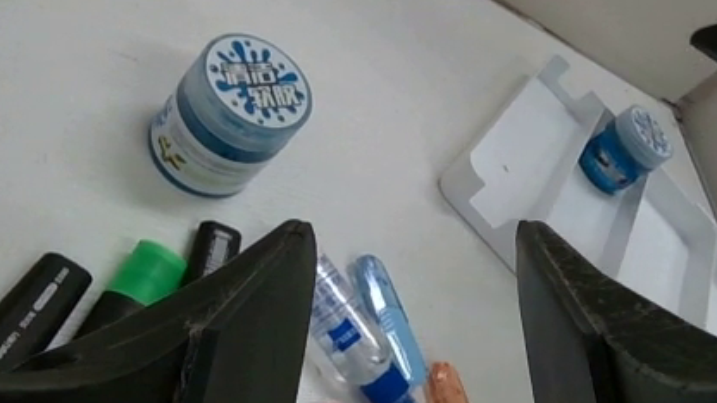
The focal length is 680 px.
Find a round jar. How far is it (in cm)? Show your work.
Pixel: (242, 99)
Endpoints: (171, 183), (283, 52)
Size in pixels = sqrt((283 - 171)**2 + (183 - 52)**2) = 172 px
True size ~ 9.4 cm
Depth = focal length * true size / size in pixels = 680 * 9.4 / 172 = 37.2 cm
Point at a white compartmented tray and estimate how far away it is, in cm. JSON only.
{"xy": [652, 240], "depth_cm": 69.3}
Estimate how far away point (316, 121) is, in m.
0.470
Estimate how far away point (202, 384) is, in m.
0.079
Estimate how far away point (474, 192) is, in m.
0.506
